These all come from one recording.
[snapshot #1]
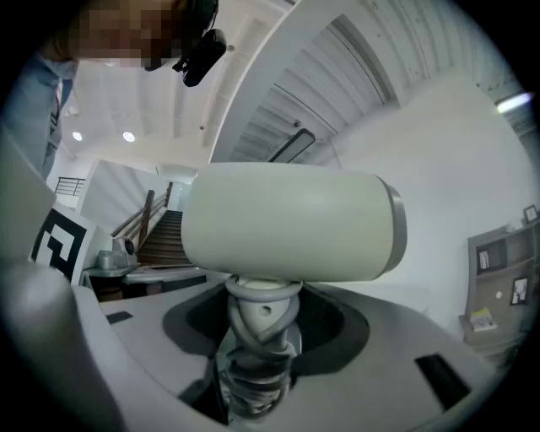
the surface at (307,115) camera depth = 1.2 m
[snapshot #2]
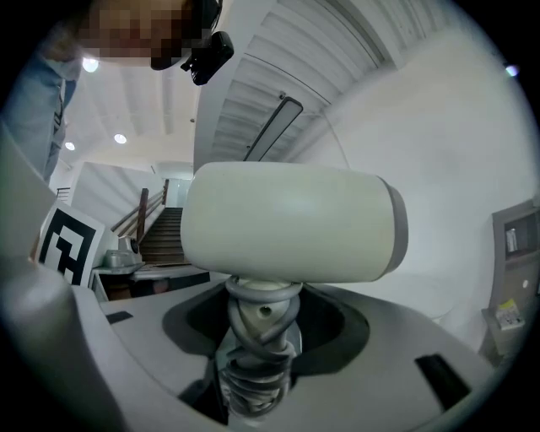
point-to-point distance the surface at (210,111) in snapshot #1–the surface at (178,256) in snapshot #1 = 4.8 m
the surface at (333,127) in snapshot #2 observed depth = 1.2 m
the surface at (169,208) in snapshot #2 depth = 4.2 m
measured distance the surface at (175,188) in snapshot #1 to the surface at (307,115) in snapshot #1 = 6.5 m
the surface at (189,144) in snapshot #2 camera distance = 4.9 m
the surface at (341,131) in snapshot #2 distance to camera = 1.1 m
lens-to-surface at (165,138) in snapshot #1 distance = 4.5 m
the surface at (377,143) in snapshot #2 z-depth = 0.8 m
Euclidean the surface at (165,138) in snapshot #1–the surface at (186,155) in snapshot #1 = 1.4 m
